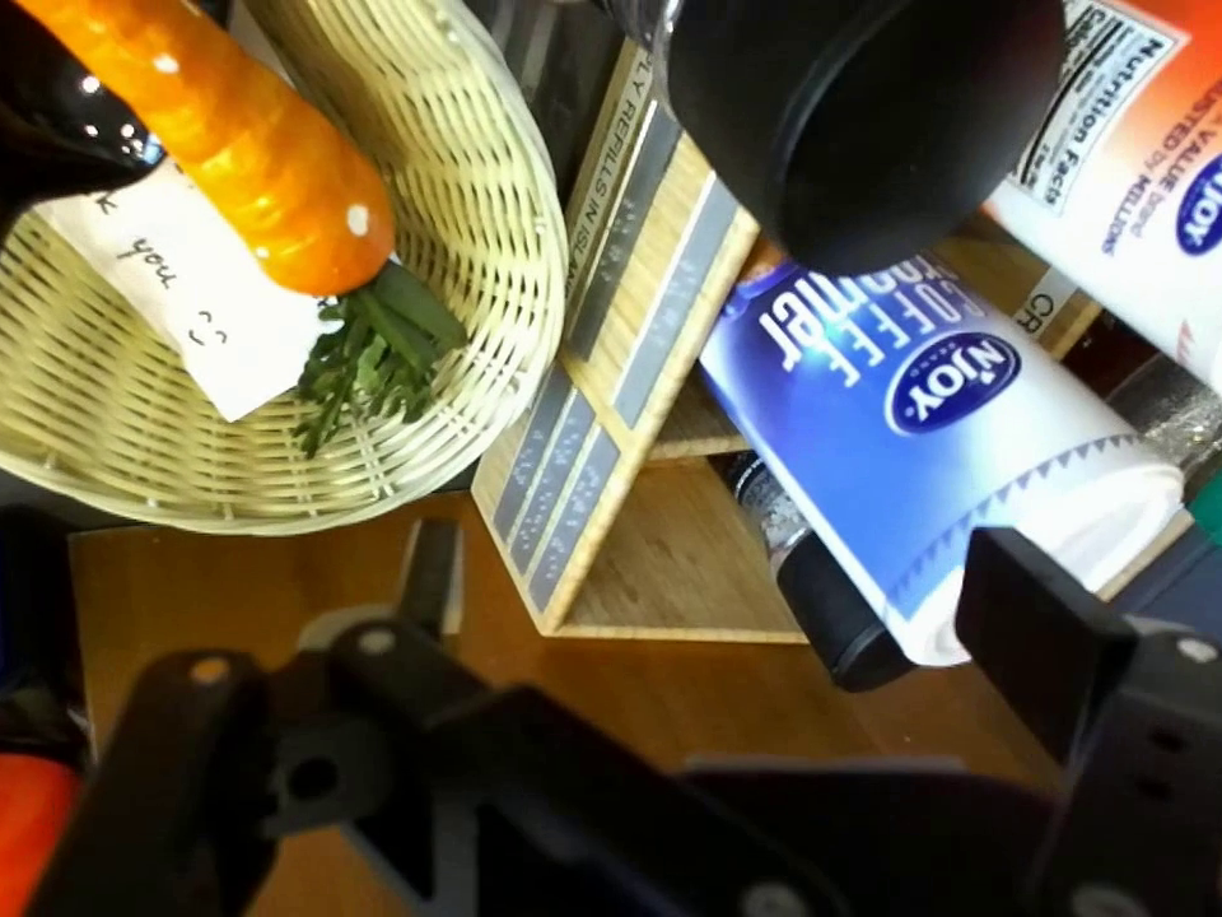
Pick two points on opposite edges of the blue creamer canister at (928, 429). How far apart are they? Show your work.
Physical span ≈ 7.1 cm
Endpoints: (807, 517), (1040, 349)
Span in pixels = √((1040 − 807)² + (517 − 349)²) = 287 px
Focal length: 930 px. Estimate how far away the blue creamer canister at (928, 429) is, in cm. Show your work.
Distance = focal length × physical span / span in pixels = 930 × 7.1 / 287 = 23.0 cm
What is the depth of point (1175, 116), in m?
0.173
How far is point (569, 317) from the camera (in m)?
0.334
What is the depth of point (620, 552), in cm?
40.9
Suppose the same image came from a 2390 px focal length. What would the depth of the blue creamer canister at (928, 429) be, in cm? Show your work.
Distance = focal length × physical span / span in pixels = 2390 × 7.1 / 287 = 59.1 cm
